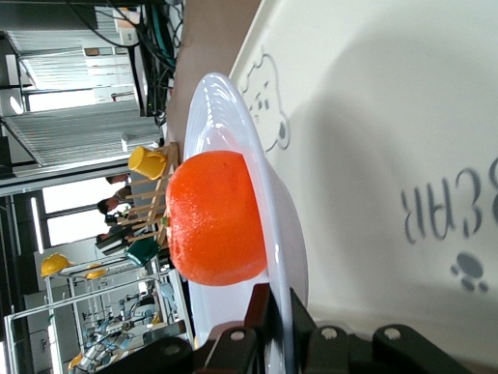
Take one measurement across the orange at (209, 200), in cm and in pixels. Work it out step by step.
True size ~ 7.0 cm
Edge pixels: (203, 153), (222, 285)
Size in the image = sqrt((222 - 203)**2 + (285 - 153)**2) = 133 px
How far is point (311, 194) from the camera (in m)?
0.31
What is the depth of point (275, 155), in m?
0.37
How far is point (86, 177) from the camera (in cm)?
119.7
